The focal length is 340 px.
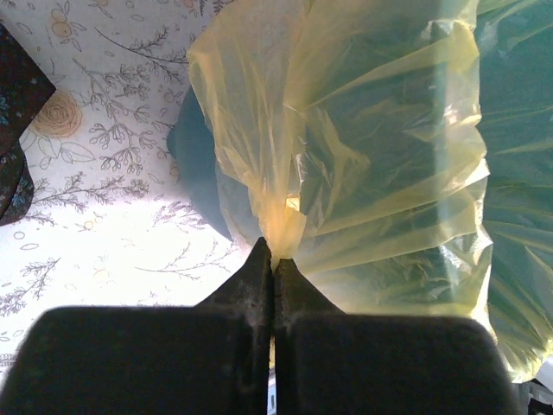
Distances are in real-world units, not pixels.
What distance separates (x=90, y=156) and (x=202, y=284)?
16.6 centimetres

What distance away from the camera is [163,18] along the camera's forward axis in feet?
1.009

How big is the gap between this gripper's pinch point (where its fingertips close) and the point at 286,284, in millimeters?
55

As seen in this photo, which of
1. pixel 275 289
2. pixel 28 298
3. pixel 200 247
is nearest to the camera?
pixel 275 289

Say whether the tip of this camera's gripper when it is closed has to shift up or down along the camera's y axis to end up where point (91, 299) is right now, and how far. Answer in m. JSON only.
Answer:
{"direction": "down", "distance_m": 0.060}

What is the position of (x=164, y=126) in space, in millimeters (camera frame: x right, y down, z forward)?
(-105, -83, 318)

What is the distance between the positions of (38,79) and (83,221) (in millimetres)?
113

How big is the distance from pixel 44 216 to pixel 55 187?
2.5 centimetres

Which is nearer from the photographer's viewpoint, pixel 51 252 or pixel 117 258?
pixel 51 252

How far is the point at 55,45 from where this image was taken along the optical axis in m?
0.260

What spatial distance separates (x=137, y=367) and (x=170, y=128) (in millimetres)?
318

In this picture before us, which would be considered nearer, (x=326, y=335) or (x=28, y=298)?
(x=326, y=335)

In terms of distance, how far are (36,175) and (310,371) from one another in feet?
0.987

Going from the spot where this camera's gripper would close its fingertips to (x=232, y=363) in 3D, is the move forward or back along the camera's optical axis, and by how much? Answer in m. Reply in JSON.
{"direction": "back", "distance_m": 0.113}

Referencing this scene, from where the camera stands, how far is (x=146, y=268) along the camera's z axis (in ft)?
1.052

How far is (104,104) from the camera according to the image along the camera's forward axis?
0.935 ft

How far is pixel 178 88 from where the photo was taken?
32.2cm

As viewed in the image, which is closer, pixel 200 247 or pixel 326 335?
pixel 326 335

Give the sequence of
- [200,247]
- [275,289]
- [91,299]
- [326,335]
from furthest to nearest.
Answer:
[200,247] > [91,299] > [275,289] > [326,335]

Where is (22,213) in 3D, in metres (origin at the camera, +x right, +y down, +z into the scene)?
(-0.191, 0.000, 0.251)

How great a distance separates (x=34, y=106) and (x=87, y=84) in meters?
0.052

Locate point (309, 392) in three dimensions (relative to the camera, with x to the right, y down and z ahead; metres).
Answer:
(0.003, 0.017, 0.031)

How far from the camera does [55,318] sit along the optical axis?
3.4 cm

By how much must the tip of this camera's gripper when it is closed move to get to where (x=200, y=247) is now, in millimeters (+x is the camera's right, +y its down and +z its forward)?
(-77, 20, 203)

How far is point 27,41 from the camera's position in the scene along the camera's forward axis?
250 mm

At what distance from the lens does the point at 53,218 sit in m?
0.270

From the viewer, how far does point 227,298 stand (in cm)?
8.4
